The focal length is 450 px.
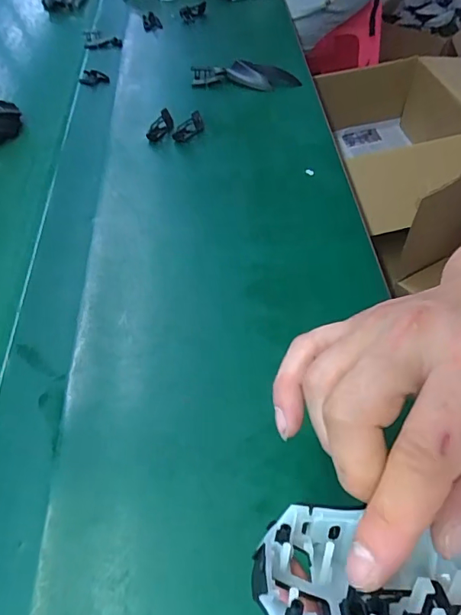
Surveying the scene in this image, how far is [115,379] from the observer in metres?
0.33

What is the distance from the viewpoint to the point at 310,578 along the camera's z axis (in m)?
0.18

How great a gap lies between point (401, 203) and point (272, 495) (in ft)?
2.81

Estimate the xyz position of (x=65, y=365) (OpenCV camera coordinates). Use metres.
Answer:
(-0.121, 0.042, 0.333)

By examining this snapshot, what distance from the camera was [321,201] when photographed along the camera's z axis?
444 millimetres

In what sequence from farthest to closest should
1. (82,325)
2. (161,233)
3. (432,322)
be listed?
(161,233) > (82,325) > (432,322)

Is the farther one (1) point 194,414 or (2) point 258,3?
(2) point 258,3

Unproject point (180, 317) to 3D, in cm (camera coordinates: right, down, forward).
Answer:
(-4.0, 0.8, 36.0)

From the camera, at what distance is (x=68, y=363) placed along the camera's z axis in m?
0.33

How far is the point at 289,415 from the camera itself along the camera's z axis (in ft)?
0.72

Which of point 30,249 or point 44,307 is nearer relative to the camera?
point 44,307

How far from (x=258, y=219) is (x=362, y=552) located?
1.032 ft

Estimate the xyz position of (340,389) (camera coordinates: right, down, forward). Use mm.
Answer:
(44, 32, 179)

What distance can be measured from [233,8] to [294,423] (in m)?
0.73

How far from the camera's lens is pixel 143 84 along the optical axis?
1.867 feet

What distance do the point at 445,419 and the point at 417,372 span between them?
0.02 metres

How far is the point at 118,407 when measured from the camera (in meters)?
0.31

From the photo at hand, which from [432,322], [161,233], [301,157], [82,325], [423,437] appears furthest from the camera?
[301,157]

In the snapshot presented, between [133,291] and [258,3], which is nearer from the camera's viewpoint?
[133,291]

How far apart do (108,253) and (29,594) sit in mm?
255

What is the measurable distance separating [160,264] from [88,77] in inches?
12.72

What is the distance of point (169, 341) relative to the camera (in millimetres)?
347

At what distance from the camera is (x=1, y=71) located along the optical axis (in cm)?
58.7
